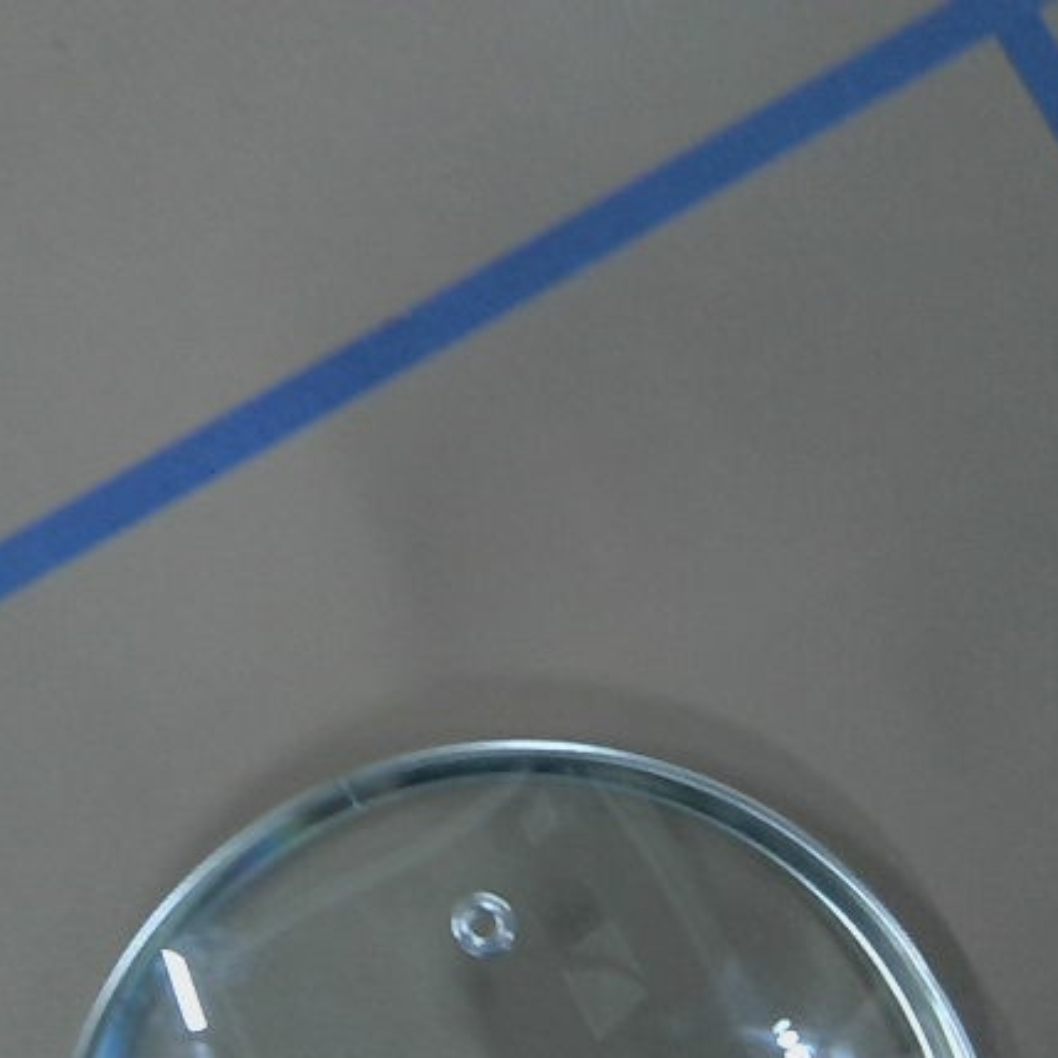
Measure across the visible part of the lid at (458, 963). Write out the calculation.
Physical size ≈ 15.4 cm
Edge pixels: (122, 963), (923, 963)
Apparent size = 923 − 122 = 801 px
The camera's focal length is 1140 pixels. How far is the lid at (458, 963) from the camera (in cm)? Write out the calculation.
Depth = focal length × physical size / apparent size = 1140 × 15.4 / 801 = 21.9 cm
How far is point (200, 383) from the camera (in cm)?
22.5
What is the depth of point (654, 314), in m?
0.225
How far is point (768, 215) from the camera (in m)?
0.225
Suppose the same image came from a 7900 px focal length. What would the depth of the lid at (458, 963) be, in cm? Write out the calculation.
Depth = focal length × physical size / apparent size = 7900 × 15.4 / 801 = 151.9 cm
